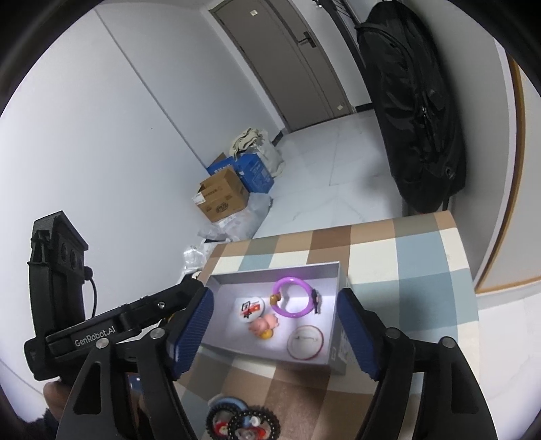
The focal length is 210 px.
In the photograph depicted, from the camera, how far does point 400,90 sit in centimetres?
22.8

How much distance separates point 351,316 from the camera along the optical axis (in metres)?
0.08

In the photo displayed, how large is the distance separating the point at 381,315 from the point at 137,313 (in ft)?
0.70

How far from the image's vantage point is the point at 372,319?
7.3 cm

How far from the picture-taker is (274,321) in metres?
0.24

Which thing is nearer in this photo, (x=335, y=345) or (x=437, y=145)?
(x=335, y=345)

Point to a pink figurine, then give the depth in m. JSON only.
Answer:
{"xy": [264, 324], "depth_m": 0.229}

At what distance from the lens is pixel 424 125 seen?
24.8 centimetres

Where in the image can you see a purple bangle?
(292, 301)

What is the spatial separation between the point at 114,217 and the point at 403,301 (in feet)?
3.66

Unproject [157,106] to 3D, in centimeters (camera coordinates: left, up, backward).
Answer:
(76.3, 83.2, -99.2)

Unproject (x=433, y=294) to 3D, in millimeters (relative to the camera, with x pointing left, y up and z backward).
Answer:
(-162, -61, -164)

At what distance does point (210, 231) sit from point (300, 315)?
1.07 metres

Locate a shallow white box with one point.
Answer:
[333, 270]

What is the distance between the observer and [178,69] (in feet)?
3.61

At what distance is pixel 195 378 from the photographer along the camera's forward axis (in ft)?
0.74

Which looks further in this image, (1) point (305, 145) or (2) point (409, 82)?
(1) point (305, 145)

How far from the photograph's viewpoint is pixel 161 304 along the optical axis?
0.12m

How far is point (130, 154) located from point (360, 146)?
1492 mm

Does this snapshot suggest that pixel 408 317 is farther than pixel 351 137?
No
